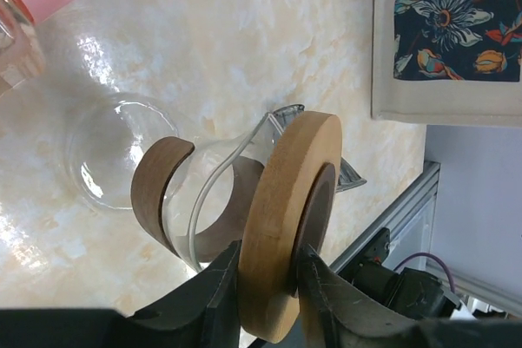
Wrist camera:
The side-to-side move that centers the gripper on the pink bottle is 0.114 m to the left.
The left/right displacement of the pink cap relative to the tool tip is 0.107 m to the left.
